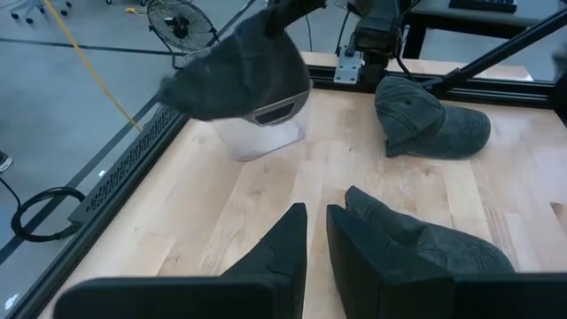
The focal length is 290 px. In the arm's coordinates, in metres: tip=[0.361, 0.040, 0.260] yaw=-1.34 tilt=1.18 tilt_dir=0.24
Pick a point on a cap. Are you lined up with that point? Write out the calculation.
Cap: pixel (239, 66)
Spot straight below the gripper: below the image
Error right in the image ≈ -0.073 m
Error up in the image ≈ 0.292 m
Image right, in the arm's axes = (cos(yaw), sin(yaw)) = (cos(-1.34), sin(-1.34)) = (0.229, -0.973)
Image up, in the arm's axes = (-sin(yaw), cos(yaw)) = (0.973, 0.229)
Move = error right × image right + error up × image up = -0.073 × (0.229, -0.973) + 0.292 × (0.973, 0.229) = (0.267, 0.138) m
Goal = tip + move = (0.361, 0.040) + (0.267, 0.138) = (0.628, 0.178) m
Length of the move = √(0.267² + 0.138²) = 0.301 m
Lined up (within 0.02 m)? 0.301 ≥ 0.02, so no
